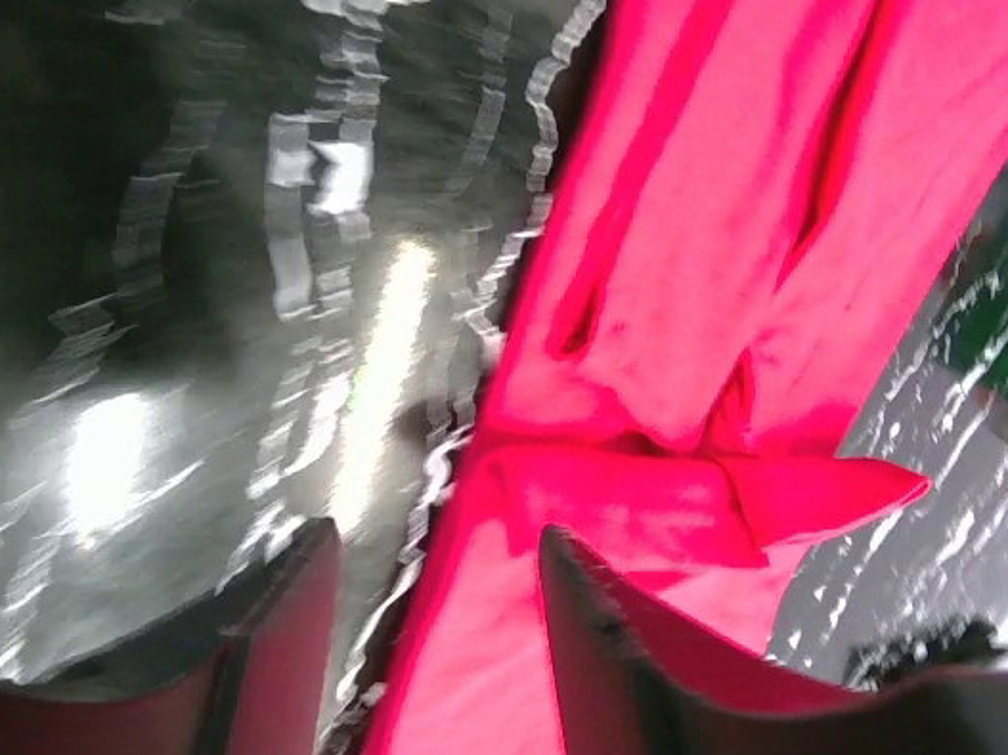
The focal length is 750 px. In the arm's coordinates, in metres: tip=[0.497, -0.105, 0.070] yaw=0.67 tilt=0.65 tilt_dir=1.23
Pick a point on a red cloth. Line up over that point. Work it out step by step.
Red cloth: at (792, 146)
Spot straight below the gripper: (321, 425)
Offset right in the picture ≈ 0.144 m
Offset up in the picture ≈ 0.059 m
Picture right, in the arm's axes = (cos(yaw), sin(yaw)) = (cos(0.67), sin(0.67)) = (0.784, 0.621)
Picture up, in the arm's axes = (-sin(yaw), cos(yaw)) = (-0.621, 0.784)
Move = offset right · picture right + offset up · picture up = 0.144 · (0.784, 0.621) + 0.059 · (-0.621, 0.784) = (0.076, 0.136) m
New position = tip + move = (0.497, -0.105) + (0.076, 0.136) = (0.573, 0.031) m
Distance to move = √(0.076² + 0.136²) = 0.156 m
Lined up before moving (within 0.02 m)? 0.156 ≥ 0.02, so no
